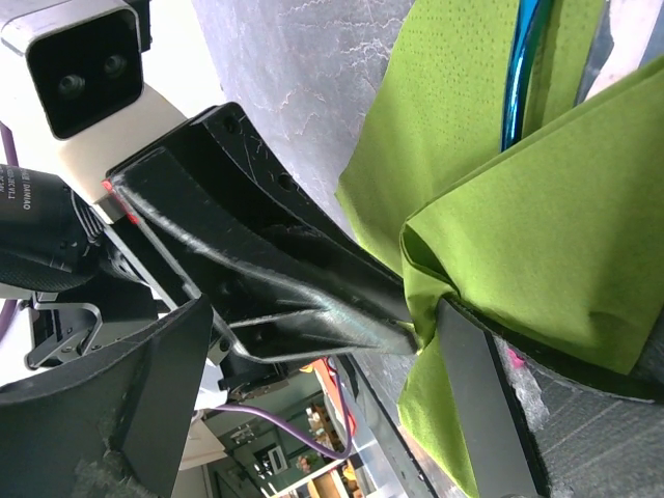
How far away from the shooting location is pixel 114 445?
0.08m

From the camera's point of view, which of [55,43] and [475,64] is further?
[55,43]

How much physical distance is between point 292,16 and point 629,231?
0.17 metres

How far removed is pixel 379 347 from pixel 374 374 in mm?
227

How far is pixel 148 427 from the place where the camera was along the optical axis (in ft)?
0.32

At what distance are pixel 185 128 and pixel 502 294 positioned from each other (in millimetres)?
131

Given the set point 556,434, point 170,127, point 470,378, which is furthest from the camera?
point 170,127

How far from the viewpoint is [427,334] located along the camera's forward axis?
0.15 metres

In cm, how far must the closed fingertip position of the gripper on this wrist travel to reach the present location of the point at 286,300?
2.1

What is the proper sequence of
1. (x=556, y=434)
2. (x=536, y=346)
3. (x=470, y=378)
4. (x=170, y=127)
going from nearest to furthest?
(x=556, y=434), (x=536, y=346), (x=470, y=378), (x=170, y=127)

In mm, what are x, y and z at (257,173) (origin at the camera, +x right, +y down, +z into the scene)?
(-30, -31, 168)

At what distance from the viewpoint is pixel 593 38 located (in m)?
0.07

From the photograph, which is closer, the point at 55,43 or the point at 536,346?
the point at 536,346

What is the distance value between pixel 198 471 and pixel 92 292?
466.7cm

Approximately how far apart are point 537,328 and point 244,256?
0.319 ft

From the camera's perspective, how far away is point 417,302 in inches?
5.66

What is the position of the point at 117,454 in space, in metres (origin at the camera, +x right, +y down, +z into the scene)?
(-0.044, 0.042, 0.083)

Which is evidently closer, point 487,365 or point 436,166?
point 487,365

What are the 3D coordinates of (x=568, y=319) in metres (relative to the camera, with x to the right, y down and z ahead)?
(0.053, 0.015, 0.089)

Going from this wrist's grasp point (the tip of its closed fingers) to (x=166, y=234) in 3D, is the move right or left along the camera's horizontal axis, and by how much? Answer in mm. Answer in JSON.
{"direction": "left", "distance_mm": 60}

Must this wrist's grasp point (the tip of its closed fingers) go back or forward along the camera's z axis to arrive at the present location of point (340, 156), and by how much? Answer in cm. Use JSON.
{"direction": "forward", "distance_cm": 5.9}

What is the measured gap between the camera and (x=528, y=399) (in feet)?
0.27

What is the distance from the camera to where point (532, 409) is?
0.08m

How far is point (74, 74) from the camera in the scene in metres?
0.14

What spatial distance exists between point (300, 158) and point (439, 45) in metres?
0.20

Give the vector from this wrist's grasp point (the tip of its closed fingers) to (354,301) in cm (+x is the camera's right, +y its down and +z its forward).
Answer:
(1.1, -0.2, 0.2)

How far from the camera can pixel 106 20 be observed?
133mm
